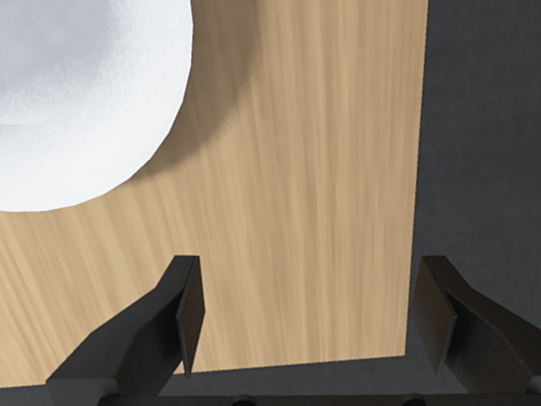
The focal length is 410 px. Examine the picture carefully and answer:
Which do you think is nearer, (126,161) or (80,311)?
(126,161)

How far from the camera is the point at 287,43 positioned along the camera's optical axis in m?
0.164

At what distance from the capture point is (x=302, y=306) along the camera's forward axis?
22.6 centimetres

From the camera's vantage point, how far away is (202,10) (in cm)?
16.0

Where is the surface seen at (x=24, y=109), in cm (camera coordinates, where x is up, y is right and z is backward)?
(3.9, -10.2, -17.5)

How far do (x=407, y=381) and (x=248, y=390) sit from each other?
10.0 cm

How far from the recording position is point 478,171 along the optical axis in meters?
0.188

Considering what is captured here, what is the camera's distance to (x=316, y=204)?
0.646 feet

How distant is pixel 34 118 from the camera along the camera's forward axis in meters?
0.176

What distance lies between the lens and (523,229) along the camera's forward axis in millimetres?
202

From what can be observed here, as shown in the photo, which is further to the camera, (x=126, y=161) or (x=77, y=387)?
(x=126, y=161)

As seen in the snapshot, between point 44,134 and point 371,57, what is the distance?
0.462 feet

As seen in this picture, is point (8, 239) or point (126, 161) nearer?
point (126, 161)

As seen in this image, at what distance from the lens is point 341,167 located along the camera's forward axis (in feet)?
0.616

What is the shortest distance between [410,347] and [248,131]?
0.161 m

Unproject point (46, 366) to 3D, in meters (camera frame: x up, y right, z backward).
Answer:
(-0.097, -0.133, -0.248)

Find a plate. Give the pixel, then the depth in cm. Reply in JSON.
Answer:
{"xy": [51, 96], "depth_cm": 17.2}
